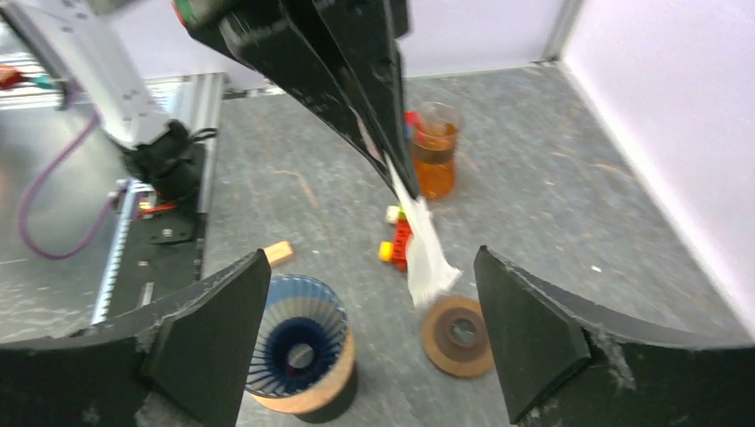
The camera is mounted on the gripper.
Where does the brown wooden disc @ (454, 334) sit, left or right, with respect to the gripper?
Right, I think.
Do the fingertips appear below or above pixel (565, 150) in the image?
The fingertips appear below pixel (565, 150) in the image.
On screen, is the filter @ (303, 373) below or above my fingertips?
In the 2D image, the filter @ (303, 373) is below the fingertips.
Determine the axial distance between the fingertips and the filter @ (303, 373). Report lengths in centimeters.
2.4 centimeters or so.
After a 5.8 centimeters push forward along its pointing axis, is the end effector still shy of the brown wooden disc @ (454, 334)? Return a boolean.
true
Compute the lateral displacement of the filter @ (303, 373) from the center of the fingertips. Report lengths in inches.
Best guess: 2.5 inches to the left.
